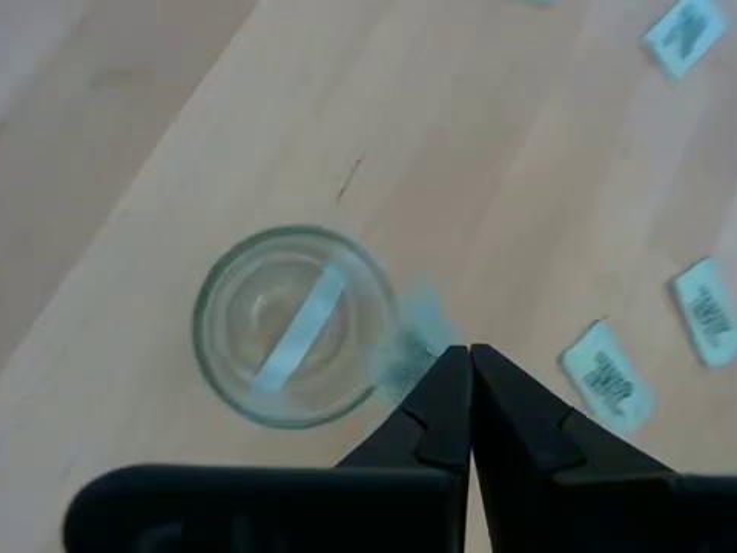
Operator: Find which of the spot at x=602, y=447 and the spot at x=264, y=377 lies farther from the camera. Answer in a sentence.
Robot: The spot at x=264, y=377 is further.
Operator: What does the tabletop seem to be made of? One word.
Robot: Wood
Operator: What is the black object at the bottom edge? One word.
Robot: Gripper
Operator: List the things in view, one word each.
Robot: Cup, strip, packets, table, gripper
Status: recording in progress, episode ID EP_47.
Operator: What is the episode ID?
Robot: The episode ID is EP_47.
